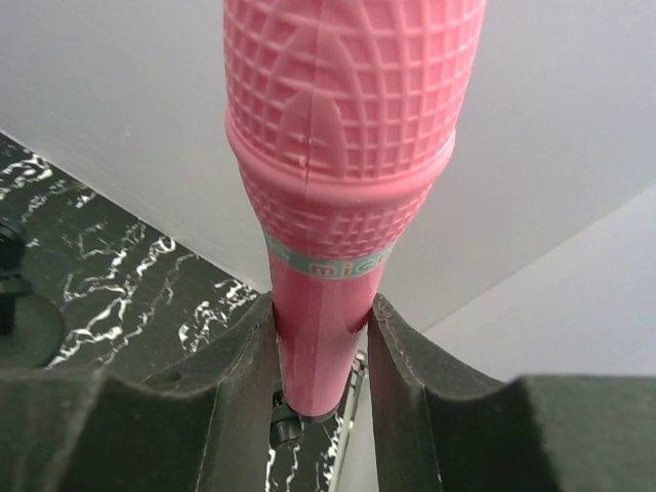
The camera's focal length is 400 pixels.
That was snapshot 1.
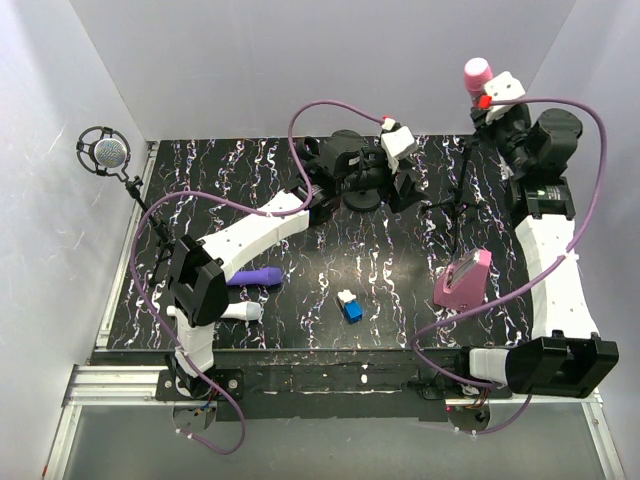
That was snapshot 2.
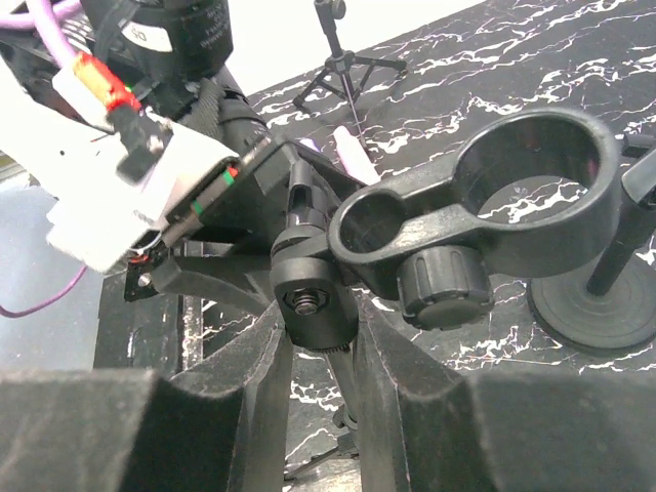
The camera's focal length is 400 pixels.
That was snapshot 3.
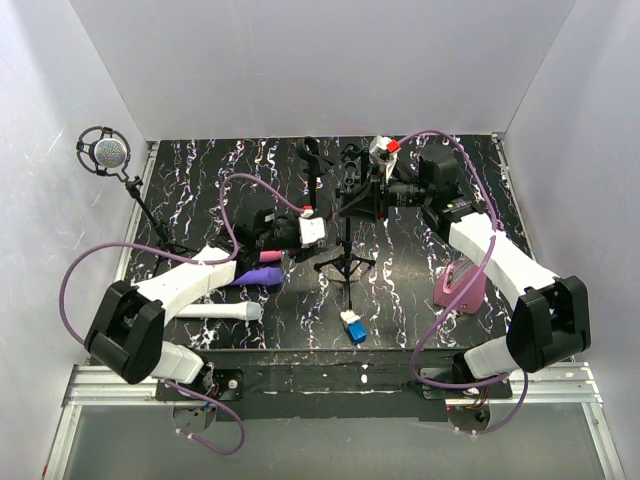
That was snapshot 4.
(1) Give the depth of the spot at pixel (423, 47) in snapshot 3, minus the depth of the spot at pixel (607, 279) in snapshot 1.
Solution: 20.5 cm
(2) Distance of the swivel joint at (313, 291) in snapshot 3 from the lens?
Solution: approximately 10.2 cm
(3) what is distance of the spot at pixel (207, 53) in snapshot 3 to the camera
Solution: approximately 20.2 cm
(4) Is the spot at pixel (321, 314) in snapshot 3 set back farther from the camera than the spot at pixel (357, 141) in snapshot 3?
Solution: no
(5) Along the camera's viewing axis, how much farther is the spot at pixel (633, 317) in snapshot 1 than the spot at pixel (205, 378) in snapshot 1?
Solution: approximately 29.8 cm
